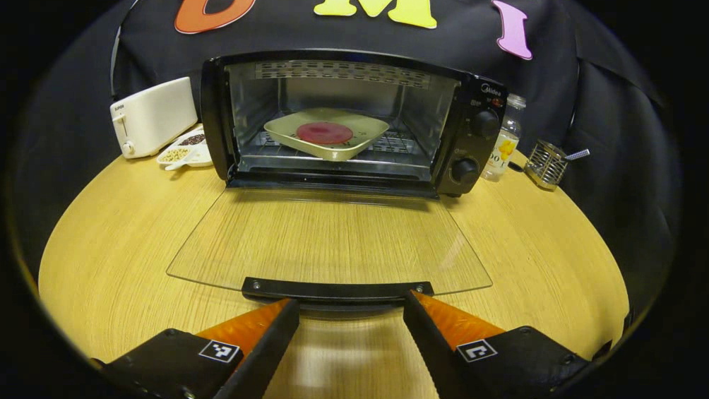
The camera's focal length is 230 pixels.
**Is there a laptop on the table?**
No, there isn't.

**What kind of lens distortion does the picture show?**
Fisheye, with dark rounded edges

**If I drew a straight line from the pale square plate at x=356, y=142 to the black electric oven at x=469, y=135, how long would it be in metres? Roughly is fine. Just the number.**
0.14

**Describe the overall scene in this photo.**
A black toaster oven stands with its glass door lowered on a light wood table, and a pale dish with a red round item sits inside it. A white toaster, a divided white dish, a glass jar and a metal container are placed around it. Black fabric with colourful letters hangs behind, and two gripper fingers reach in from the bottom.

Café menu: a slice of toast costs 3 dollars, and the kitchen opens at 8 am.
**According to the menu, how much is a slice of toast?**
A slice of toast costs 3 dollars.

